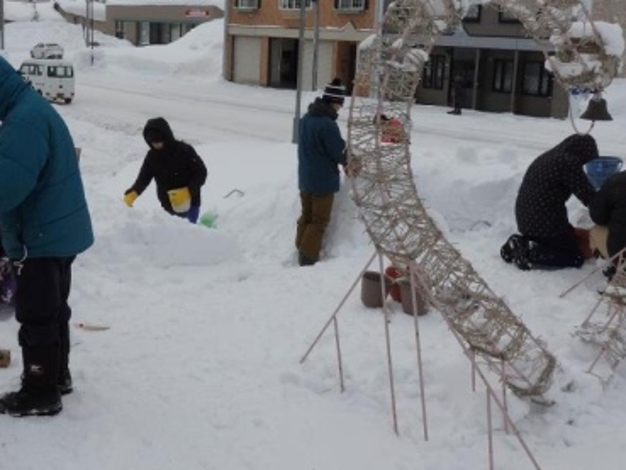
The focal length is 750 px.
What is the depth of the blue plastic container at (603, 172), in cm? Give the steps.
Endpoints: (589, 182), (620, 157)
Real size ~ 34.8 cm
Apparent size = sqrt((620 - 589)**2 + (182 - 157)**2) = 40 px
Distance from the camera = focal length * real size / apparent size = 750 * 34.8 / 40 = 652.5 cm
